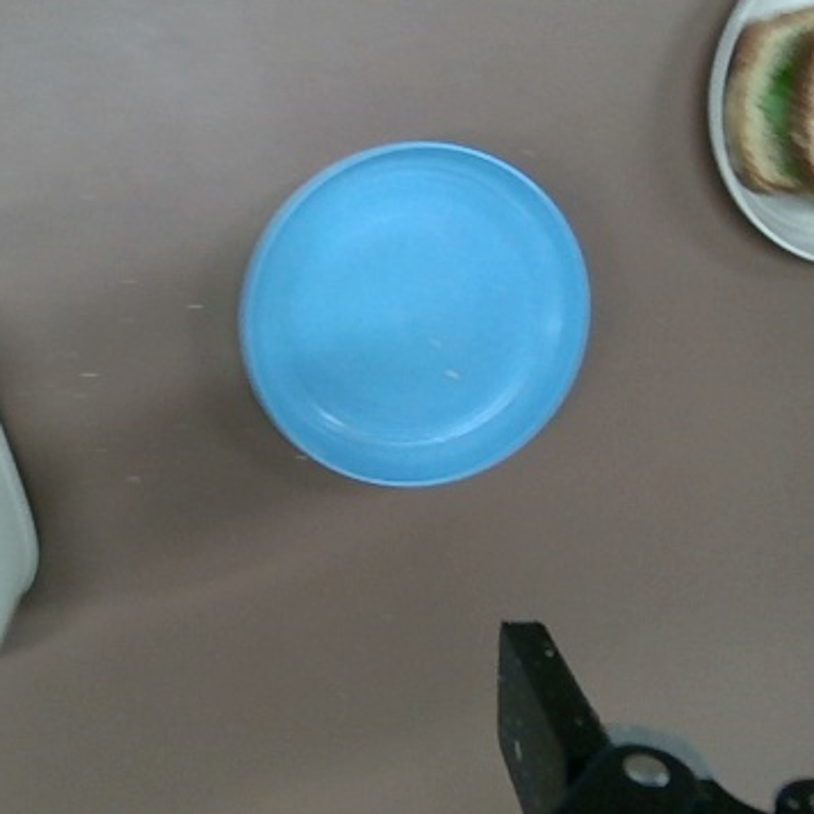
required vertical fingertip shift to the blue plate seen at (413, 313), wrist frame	Up by 0.027 meters
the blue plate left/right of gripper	Right
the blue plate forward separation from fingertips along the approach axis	0.357 meters
